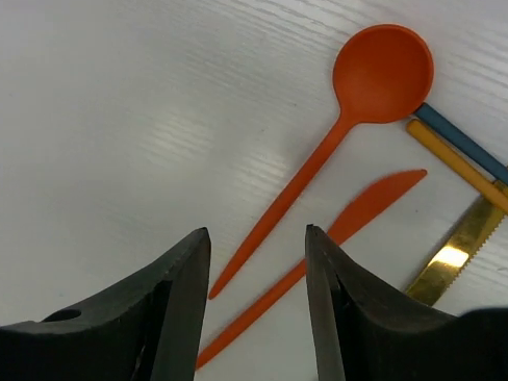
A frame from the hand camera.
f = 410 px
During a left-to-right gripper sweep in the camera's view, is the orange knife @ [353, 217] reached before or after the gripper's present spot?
After.
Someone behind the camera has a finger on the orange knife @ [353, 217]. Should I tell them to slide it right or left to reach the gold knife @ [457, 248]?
Right.
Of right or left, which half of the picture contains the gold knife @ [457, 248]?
Right.
